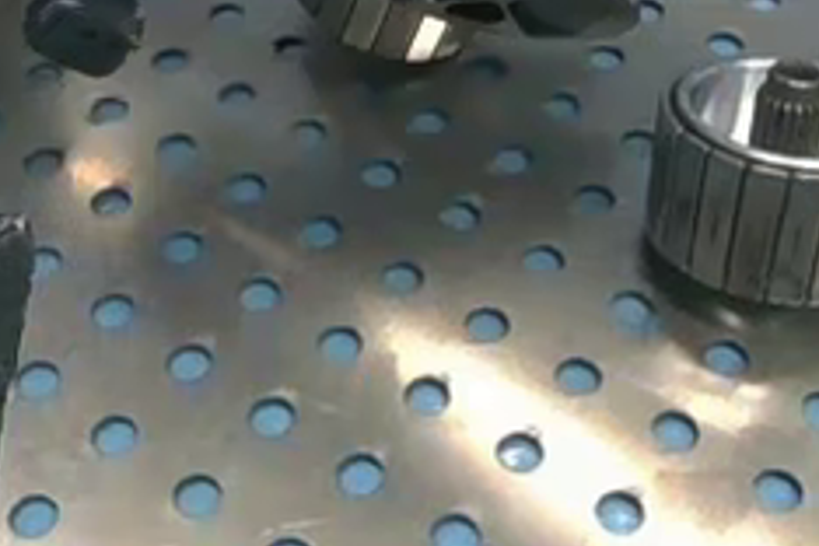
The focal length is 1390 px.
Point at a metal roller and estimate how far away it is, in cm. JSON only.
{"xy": [782, 155], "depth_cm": 20.6}
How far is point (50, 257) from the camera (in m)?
0.223
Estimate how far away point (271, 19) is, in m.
0.262
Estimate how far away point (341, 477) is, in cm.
19.5
